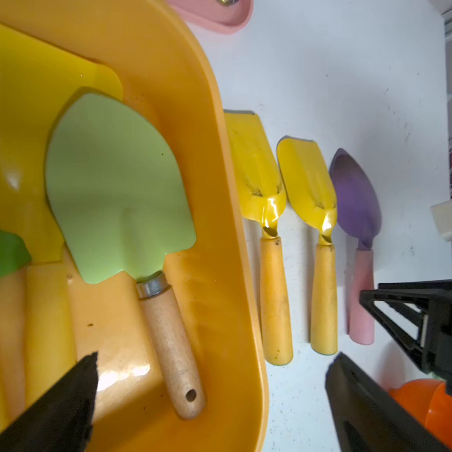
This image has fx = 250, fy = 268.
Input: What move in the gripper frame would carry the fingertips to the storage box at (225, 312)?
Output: 0.6cm right, then 2.7cm down, then 5.1cm forward.
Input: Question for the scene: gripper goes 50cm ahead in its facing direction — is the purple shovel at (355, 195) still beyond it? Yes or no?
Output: No.
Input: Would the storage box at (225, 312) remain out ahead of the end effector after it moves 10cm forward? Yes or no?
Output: No.
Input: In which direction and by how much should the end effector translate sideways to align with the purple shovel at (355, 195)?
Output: 15.3cm right.
